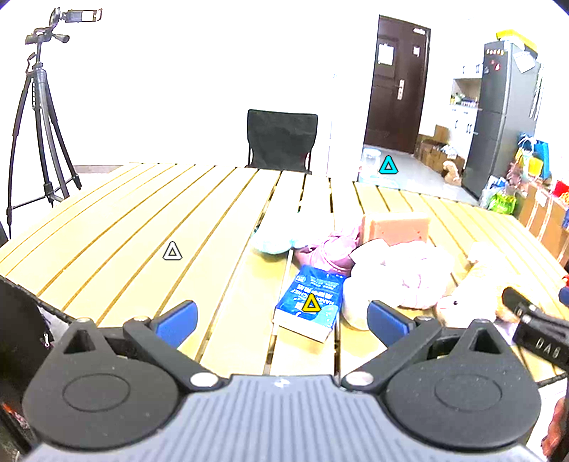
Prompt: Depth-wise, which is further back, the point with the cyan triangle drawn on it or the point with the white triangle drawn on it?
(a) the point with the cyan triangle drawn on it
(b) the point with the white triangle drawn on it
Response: a

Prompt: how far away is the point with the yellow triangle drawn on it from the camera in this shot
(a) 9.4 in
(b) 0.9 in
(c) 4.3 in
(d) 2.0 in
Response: a

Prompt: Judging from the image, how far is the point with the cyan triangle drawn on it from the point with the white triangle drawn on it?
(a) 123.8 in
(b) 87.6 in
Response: a

